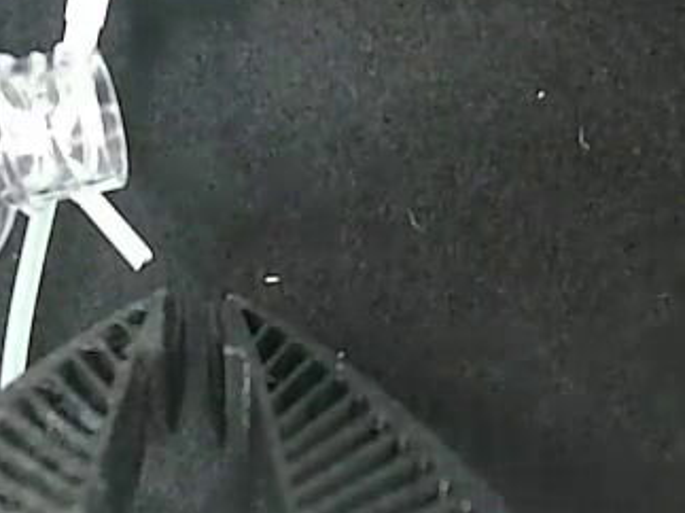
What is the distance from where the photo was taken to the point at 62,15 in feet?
0.49

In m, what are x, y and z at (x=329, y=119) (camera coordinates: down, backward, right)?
(-0.022, -0.154, -0.002)

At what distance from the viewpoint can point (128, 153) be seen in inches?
6.04

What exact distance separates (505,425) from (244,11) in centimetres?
7.8

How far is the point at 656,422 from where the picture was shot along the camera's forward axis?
15.7cm

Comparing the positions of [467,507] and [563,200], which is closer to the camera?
[467,507]

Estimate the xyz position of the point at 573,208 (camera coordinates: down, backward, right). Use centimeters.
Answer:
(-0.8, -15.5, 3.6)

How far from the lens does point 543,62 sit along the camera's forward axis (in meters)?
0.15

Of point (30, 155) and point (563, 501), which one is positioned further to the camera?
point (563, 501)

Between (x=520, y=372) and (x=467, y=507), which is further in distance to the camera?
(x=520, y=372)

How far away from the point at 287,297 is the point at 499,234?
3.5 cm

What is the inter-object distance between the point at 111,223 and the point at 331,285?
0.04 meters

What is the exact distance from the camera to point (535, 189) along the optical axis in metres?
0.15

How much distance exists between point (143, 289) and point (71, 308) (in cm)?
1.2

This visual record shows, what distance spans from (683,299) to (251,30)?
0.08 m

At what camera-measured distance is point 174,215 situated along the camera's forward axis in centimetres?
15.4

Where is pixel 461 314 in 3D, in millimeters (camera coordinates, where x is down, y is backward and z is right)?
(9, -155, 19)

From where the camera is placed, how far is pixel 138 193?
0.506ft

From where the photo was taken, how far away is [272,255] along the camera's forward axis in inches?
6.10

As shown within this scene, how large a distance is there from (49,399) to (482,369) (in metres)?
0.07

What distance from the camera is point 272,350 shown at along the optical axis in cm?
12.7
